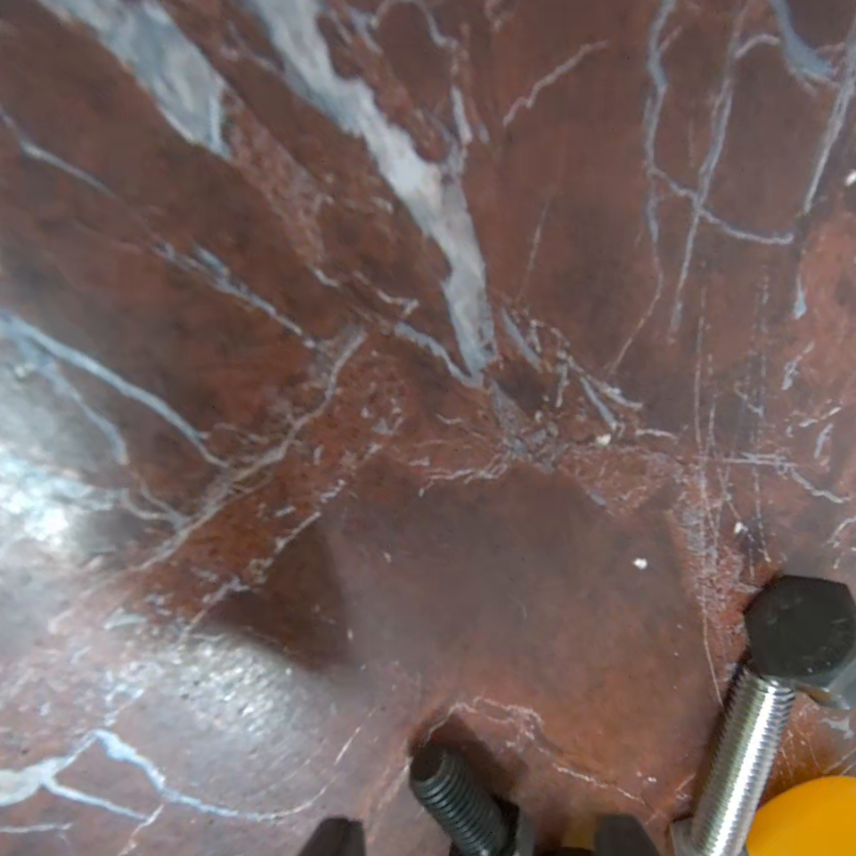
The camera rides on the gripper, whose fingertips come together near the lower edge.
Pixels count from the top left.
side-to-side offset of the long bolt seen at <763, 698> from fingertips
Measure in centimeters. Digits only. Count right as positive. 7.0
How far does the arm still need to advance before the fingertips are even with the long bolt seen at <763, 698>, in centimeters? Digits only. 5.0
